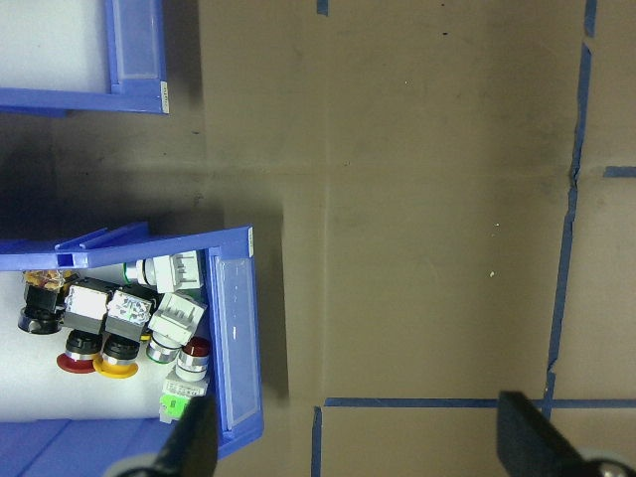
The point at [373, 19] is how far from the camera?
40.1 cm

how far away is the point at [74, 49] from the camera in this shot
38.4 cm

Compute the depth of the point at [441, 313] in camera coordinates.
45.3 cm

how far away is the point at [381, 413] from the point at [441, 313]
12.3 cm

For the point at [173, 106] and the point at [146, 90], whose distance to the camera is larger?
The point at [173, 106]

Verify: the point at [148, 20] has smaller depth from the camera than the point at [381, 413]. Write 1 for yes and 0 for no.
1

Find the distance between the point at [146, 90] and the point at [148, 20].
5.3 cm

